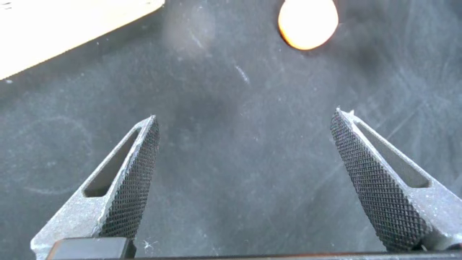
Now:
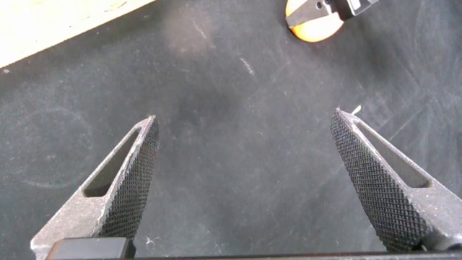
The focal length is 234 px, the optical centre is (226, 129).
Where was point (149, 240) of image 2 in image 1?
[148, 245]
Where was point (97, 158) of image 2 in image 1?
[96, 165]
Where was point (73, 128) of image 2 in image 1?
[73, 135]
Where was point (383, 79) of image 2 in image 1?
[375, 84]
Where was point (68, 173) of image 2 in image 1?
[68, 180]
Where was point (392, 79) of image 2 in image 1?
[383, 85]
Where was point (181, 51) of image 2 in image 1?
[178, 60]
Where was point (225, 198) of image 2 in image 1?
[222, 202]
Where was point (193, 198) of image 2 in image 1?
[191, 202]
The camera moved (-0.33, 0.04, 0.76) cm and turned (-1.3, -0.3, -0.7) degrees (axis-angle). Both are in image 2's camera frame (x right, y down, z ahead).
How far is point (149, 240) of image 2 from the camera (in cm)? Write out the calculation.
In image 1: (148, 245)
Lens distortion: small
Corrected for the turn = (148, 245) rotated by (1.3, 0.3, 0.7) degrees = (149, 237)
Parallax in y = 237 - 240 = -3 px, too small to triangulate
Depth: about 22.1 cm
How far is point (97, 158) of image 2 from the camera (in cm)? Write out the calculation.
In image 1: (96, 165)
Lens distortion: small
Corrected for the turn = (96, 165) rotated by (1.3, 0.3, 0.7) degrees = (98, 158)
Parallax in x = 98 - 97 = 1 px, too small to triangulate
Depth: about 22.1 cm
